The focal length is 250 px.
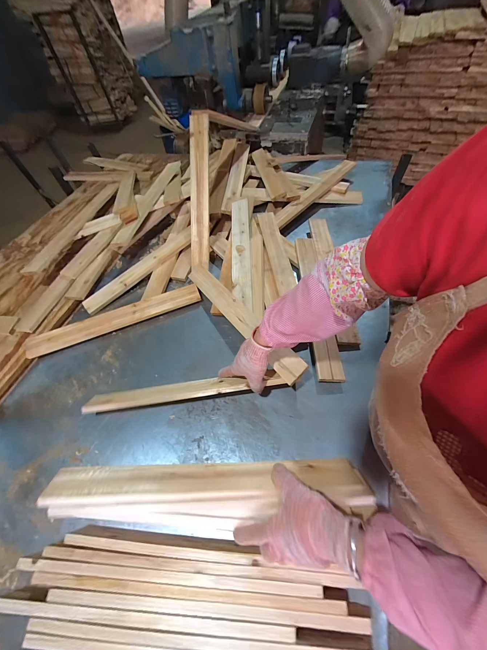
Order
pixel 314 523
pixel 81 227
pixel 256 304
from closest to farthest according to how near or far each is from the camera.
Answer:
pixel 314 523, pixel 256 304, pixel 81 227

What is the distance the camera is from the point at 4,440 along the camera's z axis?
57.5cm

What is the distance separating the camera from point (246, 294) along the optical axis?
0.708m

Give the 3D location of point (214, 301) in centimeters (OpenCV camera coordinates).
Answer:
(-8.2, -6.8, 72.4)

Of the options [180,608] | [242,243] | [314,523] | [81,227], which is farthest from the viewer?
[81,227]

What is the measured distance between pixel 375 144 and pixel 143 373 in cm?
195.0

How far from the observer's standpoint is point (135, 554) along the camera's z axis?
0.420 metres

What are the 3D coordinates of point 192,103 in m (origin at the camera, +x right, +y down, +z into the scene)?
(-0.264, -1.155, 1.306)

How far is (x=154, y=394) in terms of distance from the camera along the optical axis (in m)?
0.588

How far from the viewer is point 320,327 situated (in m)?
0.445

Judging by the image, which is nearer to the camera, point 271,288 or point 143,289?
point 271,288

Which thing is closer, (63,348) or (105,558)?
(105,558)

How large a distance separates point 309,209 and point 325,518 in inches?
35.71

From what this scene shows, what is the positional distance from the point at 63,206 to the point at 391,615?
1545mm

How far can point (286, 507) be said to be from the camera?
0.372 m

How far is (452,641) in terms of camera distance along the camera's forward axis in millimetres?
248

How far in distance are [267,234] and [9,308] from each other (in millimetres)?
847

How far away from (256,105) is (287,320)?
1266 millimetres

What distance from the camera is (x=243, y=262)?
0.759 m

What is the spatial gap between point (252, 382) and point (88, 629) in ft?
1.431

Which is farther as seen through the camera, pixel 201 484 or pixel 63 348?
pixel 63 348

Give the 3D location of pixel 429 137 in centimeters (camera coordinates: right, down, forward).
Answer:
(108.9, -109.7, 144.5)

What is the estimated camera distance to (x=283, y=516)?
370 millimetres
